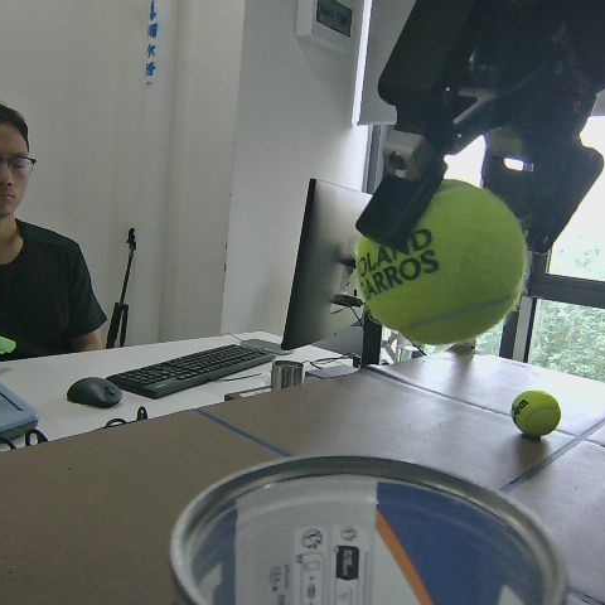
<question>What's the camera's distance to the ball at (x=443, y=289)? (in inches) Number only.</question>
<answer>8.9</answer>
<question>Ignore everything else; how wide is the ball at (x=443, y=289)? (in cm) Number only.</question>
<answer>6.7</answer>
